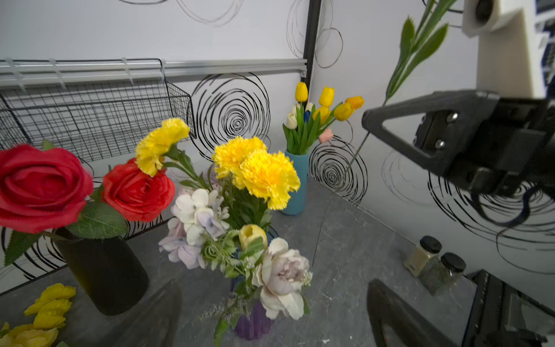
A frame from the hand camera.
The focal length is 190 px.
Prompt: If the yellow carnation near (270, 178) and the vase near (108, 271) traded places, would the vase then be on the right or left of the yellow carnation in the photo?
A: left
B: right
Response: B

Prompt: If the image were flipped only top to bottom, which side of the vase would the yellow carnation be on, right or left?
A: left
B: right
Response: B

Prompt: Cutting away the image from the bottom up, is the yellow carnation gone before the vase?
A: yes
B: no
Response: B

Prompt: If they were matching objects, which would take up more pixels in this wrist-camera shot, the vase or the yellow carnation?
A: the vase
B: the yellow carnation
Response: B

